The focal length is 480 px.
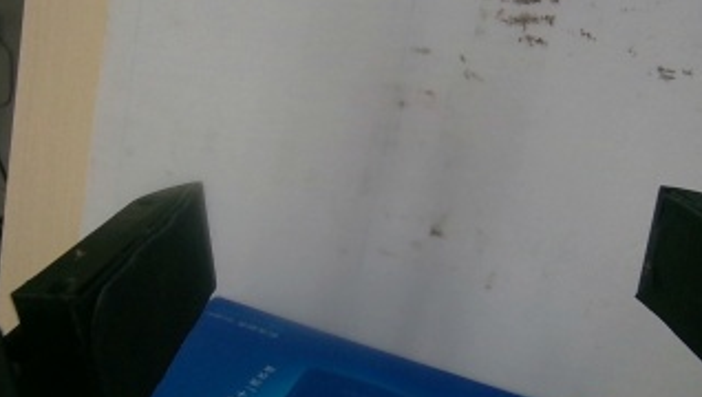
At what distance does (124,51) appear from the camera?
1.055 ft

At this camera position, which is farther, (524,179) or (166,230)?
(524,179)

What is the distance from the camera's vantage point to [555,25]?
243mm

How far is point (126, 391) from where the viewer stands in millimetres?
73

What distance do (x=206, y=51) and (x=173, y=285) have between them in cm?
25.2

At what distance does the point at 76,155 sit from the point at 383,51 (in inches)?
9.50

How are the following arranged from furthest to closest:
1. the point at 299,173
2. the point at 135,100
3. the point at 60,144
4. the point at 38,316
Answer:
the point at 60,144, the point at 135,100, the point at 299,173, the point at 38,316

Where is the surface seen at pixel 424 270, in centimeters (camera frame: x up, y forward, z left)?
(-4.1, 27.8, -4.3)

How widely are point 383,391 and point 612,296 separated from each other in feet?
0.432

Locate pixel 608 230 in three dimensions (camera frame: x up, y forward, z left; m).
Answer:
(-0.017, 0.246, -0.136)

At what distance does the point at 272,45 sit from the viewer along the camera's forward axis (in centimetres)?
29.0

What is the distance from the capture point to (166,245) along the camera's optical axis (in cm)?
8.2

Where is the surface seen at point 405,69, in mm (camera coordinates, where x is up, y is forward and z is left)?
(73, 269, -31)

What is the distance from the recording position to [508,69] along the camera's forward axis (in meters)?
0.252

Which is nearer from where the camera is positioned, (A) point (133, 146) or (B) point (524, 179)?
(B) point (524, 179)

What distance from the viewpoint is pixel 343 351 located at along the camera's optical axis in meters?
0.277

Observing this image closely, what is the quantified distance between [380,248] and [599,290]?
122 millimetres

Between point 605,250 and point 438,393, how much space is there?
0.117 metres

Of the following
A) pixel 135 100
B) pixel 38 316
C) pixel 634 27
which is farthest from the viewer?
pixel 135 100

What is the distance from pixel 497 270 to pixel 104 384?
0.229 metres

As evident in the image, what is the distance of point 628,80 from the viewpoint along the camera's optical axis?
236mm

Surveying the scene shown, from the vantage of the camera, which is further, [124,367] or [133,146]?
[133,146]

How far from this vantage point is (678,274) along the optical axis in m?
0.078
